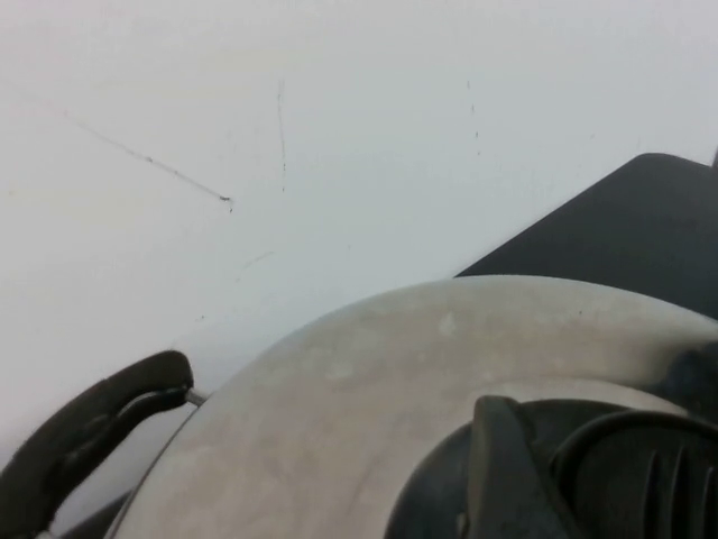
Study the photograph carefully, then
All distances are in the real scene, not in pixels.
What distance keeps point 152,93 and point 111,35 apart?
0.03 m

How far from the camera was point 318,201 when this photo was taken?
39.8 cm

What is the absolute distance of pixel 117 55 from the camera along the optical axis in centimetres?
28.5

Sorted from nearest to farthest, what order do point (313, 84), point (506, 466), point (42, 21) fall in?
point (506, 466), point (42, 21), point (313, 84)

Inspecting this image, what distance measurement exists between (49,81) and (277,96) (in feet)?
0.37

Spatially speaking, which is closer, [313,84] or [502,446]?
[502,446]

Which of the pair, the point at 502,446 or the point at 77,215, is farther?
the point at 77,215

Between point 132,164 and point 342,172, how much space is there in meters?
0.13

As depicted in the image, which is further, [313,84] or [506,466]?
[313,84]

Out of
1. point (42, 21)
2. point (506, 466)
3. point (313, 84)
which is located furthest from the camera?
point (313, 84)

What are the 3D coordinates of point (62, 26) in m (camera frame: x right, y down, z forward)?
(-0.114, -0.099, 0.267)

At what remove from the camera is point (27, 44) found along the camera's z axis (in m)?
0.26

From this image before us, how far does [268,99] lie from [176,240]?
0.09m

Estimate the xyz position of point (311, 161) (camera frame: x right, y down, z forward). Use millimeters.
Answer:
(-24, -66, 381)

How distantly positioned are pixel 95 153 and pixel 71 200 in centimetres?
2.3

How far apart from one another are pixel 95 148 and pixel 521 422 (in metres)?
0.25

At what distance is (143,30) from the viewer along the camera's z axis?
288mm

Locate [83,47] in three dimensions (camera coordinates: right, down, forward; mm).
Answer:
(-109, -93, 275)

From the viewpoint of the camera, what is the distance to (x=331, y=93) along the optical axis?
370 millimetres

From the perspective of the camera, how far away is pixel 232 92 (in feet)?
1.08

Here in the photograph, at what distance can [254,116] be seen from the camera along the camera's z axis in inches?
13.49

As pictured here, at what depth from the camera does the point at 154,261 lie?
341 millimetres

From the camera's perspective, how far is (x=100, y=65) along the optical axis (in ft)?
0.93
